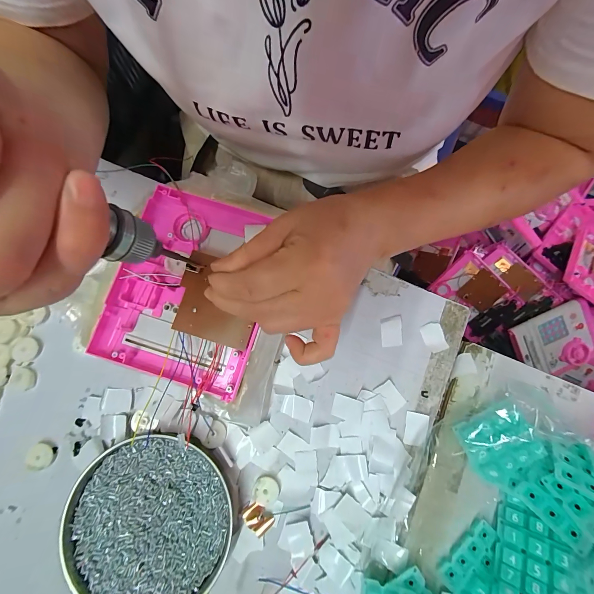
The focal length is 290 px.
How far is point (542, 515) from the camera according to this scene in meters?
0.224

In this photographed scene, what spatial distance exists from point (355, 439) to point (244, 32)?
319mm

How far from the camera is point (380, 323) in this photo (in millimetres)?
287

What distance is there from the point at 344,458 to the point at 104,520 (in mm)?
207

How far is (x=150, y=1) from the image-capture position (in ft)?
0.549

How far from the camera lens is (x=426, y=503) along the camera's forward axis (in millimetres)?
252

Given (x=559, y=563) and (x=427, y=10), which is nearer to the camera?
(x=427, y=10)

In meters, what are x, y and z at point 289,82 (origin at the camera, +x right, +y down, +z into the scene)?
(-0.004, -0.132, 0.176)

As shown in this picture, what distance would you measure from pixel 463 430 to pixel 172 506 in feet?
0.855

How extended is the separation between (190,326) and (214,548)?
0.188m

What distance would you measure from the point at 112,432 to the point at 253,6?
342 millimetres

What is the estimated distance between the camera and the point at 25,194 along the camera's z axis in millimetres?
76

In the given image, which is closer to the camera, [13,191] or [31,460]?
[13,191]

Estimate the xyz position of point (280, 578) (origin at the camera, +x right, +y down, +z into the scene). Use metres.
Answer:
(-0.014, 0.241, 0.244)

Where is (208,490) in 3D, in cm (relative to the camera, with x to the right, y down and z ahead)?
(-7.7, 16.9, 24.9)

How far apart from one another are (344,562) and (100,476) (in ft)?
0.718

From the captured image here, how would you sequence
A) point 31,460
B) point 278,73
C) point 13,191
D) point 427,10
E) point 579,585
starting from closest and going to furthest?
point 13,191 < point 427,10 < point 278,73 < point 579,585 < point 31,460

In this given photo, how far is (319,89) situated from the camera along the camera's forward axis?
177mm

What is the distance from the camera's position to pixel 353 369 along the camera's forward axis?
281 mm

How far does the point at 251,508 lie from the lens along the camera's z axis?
0.831ft

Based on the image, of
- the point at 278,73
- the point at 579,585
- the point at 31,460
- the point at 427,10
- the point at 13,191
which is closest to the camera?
the point at 13,191

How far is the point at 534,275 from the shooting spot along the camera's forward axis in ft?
1.977

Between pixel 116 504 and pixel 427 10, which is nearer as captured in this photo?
pixel 427 10
